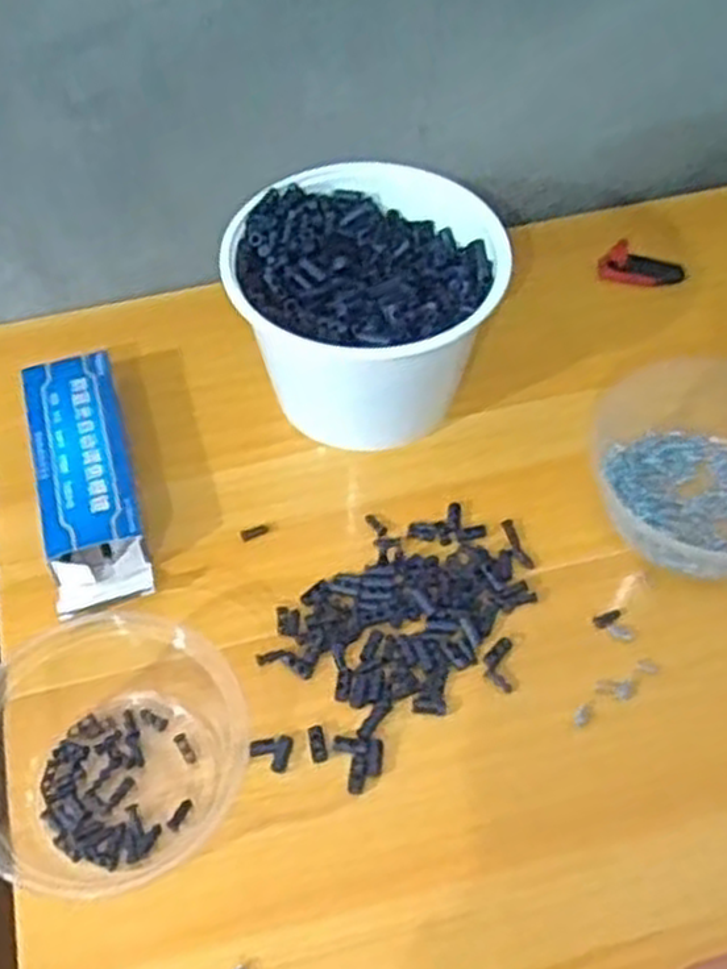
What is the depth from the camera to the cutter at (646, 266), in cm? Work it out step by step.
Edges: (598, 260), (687, 274)
Physical span parallel to the image plane ≈ 6.4 cm
Span in pixels = √((687 - 598)² + (274 - 260)²) = 90 px
Focal length ≈ 990 px
Distance from the camera = focal length · physical span / span in pixels = 990 · 6.4 / 90 = 70.4 cm
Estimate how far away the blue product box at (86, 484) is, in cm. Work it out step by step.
Edges: (59, 358), (107, 604)
Physical span parallel to the image plane ≈ 15.3 cm
Span in pixels = √((107 - 59)² + (604 - 358)²) = 251 px
Distance from the camera = focal length · physical span / span in pixels = 990 · 15.3 / 251 = 60.3 cm
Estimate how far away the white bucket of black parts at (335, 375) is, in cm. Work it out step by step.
Edges: (218, 269), (513, 269)
Physical span parallel to the image plane ≈ 18.5 cm
Span in pixels = 513 - 218 = 295 px
Distance from the camera = focal length · physical span / span in pixels = 990 · 18.5 / 295 = 62.1 cm
